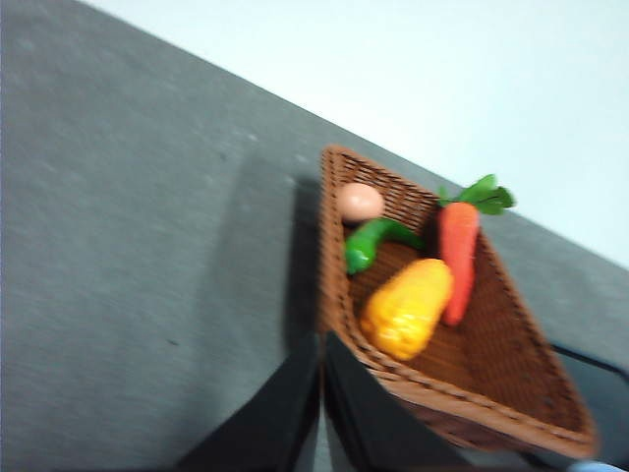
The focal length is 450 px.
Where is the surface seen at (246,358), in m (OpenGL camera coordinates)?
(-0.046, -0.074, -0.272)

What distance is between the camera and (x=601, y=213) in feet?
2.927

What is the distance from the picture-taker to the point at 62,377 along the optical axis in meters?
0.210

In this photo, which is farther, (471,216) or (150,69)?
(150,69)

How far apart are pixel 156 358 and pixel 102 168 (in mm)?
178

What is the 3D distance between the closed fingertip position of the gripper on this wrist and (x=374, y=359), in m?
0.113

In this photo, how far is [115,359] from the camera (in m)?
0.230

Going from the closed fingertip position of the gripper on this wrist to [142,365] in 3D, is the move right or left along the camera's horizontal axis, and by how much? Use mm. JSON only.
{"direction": "left", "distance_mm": 95}

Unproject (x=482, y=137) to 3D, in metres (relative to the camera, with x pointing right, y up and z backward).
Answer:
(0.277, 0.172, -0.776)

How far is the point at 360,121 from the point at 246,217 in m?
0.417

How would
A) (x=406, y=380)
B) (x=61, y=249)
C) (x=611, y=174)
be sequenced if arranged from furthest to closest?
(x=611, y=174) > (x=61, y=249) > (x=406, y=380)

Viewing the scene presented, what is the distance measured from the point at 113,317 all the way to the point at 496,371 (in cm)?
27.5

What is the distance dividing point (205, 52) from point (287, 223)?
38.7 cm

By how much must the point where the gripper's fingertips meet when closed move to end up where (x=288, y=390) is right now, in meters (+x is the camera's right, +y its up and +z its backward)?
(-0.008, -0.001, 0.034)

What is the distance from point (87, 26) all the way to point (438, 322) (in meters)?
0.539

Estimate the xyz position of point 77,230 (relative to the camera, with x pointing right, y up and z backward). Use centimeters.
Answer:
(-15.5, 0.4, -28.5)

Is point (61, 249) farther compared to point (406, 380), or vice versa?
point (61, 249)

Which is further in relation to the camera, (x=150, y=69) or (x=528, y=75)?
(x=528, y=75)

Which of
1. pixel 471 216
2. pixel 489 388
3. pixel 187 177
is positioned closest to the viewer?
pixel 489 388

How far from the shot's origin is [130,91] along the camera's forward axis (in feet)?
1.540

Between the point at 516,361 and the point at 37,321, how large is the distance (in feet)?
1.046

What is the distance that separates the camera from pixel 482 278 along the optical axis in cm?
42.6

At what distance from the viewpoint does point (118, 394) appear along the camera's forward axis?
0.217 meters

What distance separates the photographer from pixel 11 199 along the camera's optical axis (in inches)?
10.93

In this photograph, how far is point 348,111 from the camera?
0.735 m

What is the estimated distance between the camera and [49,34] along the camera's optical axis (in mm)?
481

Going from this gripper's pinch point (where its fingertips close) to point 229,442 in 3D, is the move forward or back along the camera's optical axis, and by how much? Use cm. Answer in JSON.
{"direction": "back", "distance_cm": 5.1}
